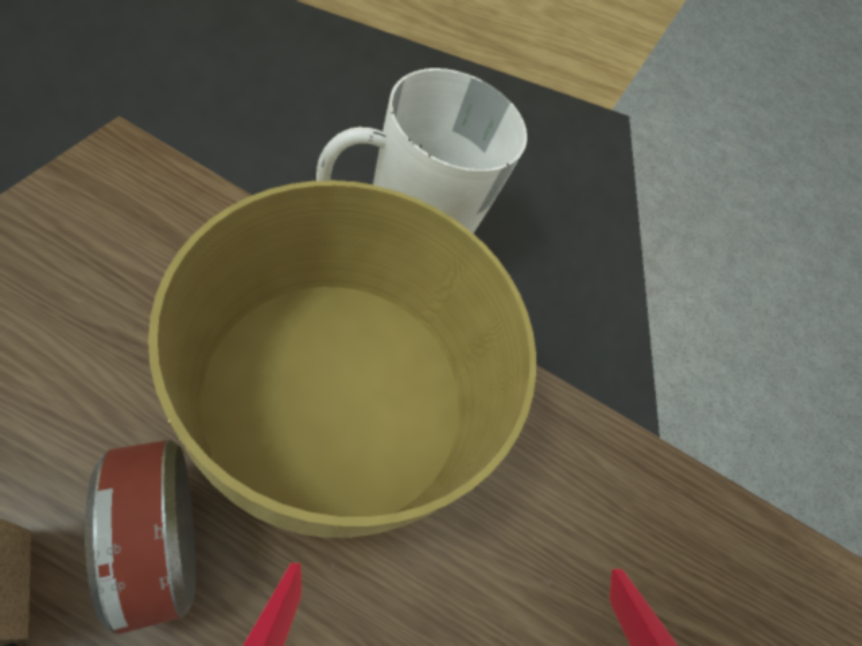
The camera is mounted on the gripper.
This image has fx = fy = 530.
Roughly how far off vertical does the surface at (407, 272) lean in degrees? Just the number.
7
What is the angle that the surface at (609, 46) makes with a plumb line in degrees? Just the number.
0
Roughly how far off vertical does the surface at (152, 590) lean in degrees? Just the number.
44
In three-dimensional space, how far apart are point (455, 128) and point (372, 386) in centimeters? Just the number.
21.1
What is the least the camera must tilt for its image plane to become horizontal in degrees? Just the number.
33
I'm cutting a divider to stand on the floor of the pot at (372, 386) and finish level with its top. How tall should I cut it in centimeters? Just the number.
9.9
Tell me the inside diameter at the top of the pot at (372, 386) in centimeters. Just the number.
19.1
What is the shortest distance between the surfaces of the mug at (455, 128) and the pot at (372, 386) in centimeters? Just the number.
2.1
